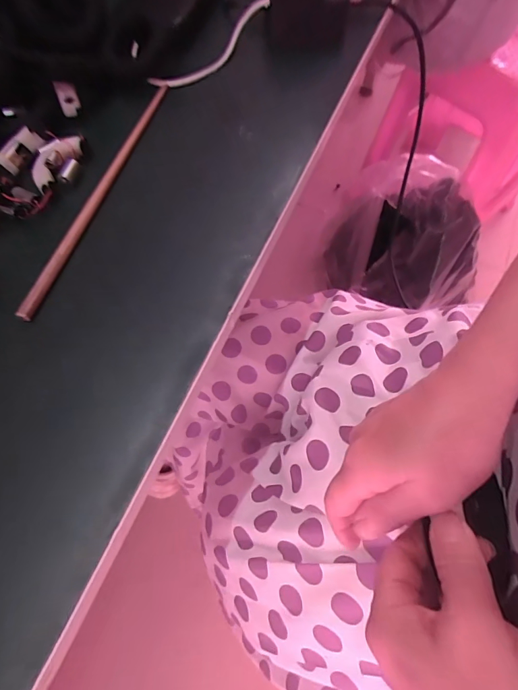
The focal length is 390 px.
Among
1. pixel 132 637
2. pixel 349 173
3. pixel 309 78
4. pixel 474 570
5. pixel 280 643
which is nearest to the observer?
pixel 474 570

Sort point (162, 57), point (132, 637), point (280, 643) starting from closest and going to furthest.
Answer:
point (280, 643) < point (162, 57) < point (132, 637)

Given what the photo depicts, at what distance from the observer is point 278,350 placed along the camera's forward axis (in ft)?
1.30

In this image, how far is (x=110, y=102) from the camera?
338 mm

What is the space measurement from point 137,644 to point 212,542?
26.51 inches

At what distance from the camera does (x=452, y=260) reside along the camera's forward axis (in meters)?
0.88

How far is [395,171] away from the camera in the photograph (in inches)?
35.50

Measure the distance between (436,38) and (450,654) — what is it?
3.224ft

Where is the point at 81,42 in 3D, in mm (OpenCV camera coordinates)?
(-149, -254, 327)

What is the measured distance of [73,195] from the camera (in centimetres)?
30.2

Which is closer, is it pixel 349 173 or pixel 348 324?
pixel 348 324

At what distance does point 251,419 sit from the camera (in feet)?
1.39

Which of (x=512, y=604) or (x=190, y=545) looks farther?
(x=190, y=545)

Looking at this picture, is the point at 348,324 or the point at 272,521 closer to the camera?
the point at 272,521

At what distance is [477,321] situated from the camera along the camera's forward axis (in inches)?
8.65

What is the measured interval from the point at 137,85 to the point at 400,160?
743mm

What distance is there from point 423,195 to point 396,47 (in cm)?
31.7

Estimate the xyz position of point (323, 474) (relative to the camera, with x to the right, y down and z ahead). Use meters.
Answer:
(0.046, 0.092, 0.277)

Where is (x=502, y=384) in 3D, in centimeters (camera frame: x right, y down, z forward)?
(11.8, 1.9, 18.9)

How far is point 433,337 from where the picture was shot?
28.6 centimetres

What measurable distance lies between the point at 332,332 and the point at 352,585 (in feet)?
0.68

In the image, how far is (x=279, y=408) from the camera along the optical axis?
0.40 metres

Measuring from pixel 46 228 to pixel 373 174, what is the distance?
791 mm
